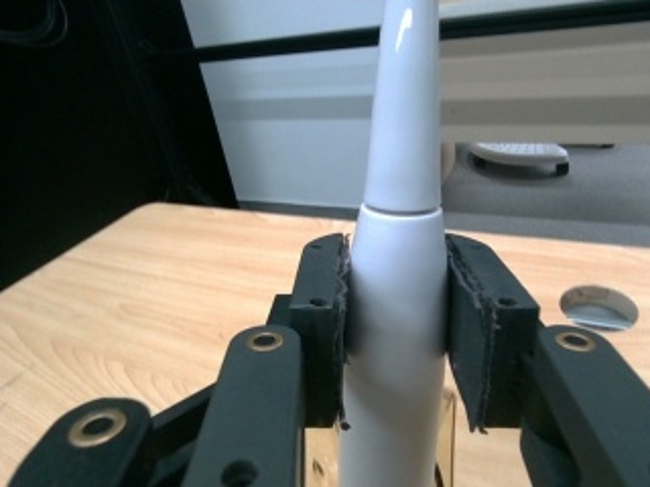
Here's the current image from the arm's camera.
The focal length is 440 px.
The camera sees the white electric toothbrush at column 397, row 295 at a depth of 87 mm.
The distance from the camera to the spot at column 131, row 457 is 53 mm.
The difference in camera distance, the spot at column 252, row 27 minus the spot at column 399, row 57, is 1294 mm.
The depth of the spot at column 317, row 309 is 74 mm.
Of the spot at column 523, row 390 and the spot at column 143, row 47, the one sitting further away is the spot at column 143, row 47.
